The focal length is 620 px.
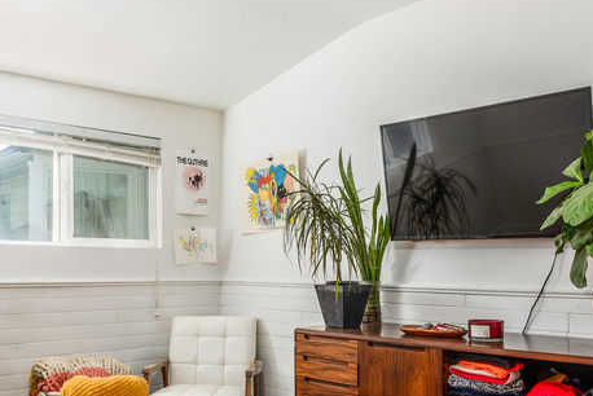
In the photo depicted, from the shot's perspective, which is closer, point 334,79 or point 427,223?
point 427,223

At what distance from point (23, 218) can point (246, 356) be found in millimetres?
1734

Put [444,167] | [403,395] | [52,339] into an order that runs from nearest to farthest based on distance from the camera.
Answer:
[403,395] → [444,167] → [52,339]

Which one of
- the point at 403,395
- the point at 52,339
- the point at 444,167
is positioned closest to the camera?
the point at 403,395

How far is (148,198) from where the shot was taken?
4.57 m

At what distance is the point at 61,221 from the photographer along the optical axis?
4109 millimetres

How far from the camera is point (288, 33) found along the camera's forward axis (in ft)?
13.0

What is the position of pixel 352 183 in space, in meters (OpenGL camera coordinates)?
(0.33, 0.07, -3.71)

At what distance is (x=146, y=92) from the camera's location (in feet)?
14.7

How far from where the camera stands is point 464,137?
3139 millimetres

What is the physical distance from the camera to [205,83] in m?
4.47

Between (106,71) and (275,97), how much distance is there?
45.5 inches

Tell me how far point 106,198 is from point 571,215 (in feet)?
10.3

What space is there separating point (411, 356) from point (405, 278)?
86 cm

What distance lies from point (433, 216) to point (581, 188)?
102cm

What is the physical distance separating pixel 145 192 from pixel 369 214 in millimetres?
1775

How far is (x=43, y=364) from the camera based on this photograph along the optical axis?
11.7 ft

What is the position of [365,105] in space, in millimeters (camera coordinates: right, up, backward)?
(410, 536, -3875)

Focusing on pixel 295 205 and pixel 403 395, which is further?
pixel 295 205

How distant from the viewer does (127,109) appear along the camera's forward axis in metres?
4.49

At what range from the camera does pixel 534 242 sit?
3.01 meters

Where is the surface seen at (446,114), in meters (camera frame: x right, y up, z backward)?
(0.74, 0.40, -3.21)

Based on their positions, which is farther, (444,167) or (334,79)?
(334,79)
